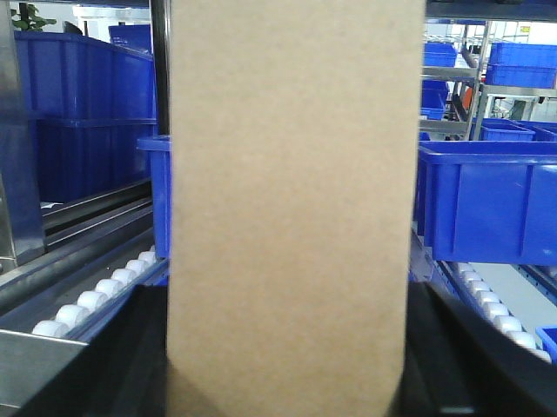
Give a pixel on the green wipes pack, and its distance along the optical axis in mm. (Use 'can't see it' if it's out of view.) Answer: can't see it
